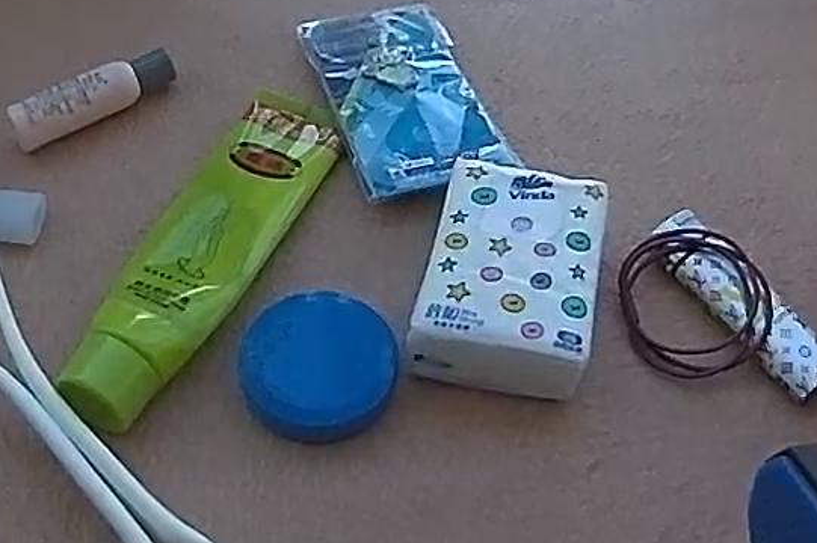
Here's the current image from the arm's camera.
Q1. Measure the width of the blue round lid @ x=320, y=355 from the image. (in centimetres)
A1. Roughly 5.0 cm.

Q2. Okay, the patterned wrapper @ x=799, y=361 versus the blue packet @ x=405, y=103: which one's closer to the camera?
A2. I'd say the patterned wrapper.

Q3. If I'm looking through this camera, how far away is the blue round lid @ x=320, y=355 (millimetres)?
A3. Estimated at 287 mm.

